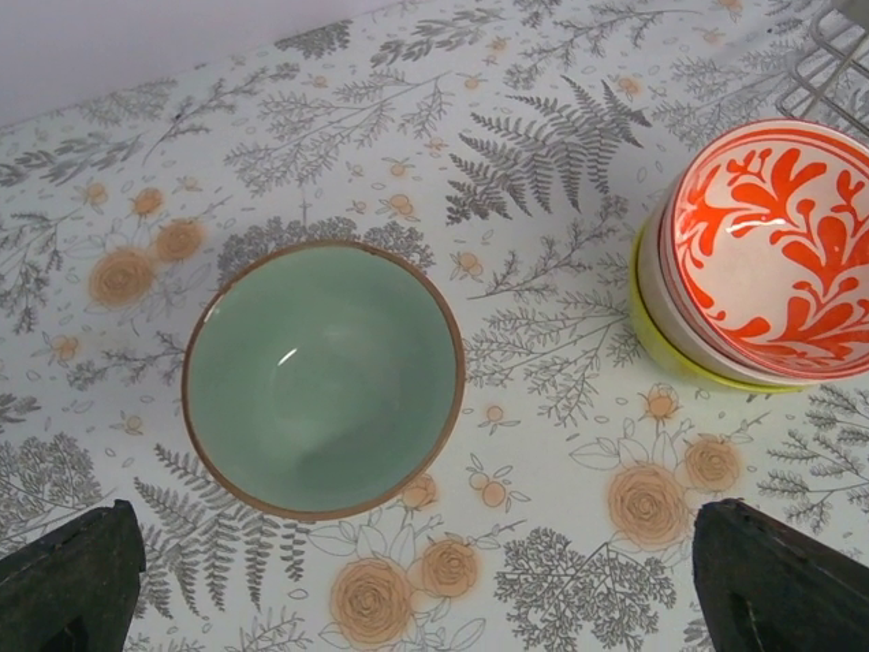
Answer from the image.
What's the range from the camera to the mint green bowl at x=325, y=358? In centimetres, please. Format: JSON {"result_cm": 28.9}
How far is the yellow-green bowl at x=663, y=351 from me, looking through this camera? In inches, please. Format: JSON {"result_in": 11.4}
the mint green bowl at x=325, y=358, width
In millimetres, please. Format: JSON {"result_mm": 120}
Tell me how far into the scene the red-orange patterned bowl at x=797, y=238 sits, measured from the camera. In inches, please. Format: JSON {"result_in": 11.4}
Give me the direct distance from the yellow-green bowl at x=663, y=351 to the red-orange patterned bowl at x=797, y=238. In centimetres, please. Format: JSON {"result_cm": 8.7}
